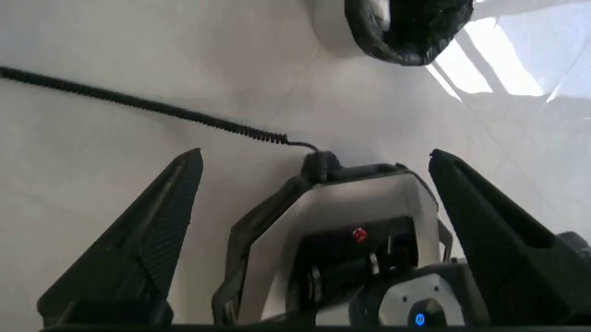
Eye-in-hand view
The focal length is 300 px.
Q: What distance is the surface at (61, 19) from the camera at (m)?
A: Approx. 0.641 meters
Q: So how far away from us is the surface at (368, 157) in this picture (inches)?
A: Approx. 35.8 inches
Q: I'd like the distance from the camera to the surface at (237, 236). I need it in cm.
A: Approx. 71.2 centimeters
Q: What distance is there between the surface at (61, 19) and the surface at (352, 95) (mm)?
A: Approx. 705 millimeters
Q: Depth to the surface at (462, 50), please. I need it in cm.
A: Approx. 89.4 centimeters
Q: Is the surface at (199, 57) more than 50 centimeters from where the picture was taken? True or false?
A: True
